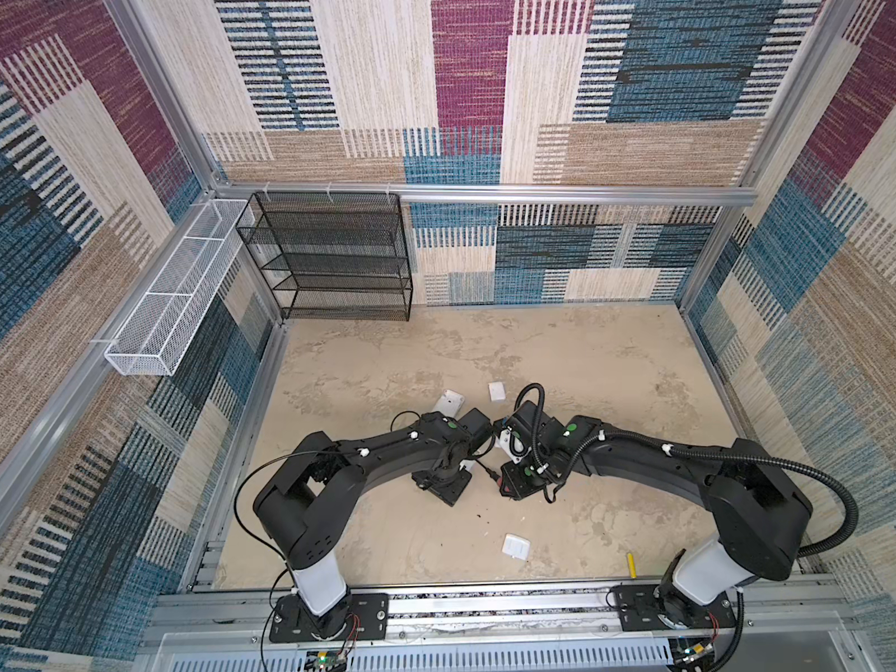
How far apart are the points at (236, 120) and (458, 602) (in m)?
1.028
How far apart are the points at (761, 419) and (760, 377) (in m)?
0.099
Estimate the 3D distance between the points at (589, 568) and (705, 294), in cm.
80.3
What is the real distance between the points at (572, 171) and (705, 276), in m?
0.511
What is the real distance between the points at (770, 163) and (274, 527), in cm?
114.6
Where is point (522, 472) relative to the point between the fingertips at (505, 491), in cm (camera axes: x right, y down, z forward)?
2.1, -6.5, -9.2
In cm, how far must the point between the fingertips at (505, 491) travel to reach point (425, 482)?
16.5
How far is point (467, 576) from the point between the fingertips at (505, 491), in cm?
16.9
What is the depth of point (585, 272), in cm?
120.5
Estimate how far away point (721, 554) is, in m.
0.527
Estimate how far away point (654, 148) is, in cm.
92.5
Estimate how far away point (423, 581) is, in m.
0.792
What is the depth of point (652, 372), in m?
1.094
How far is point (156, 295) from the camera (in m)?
0.738
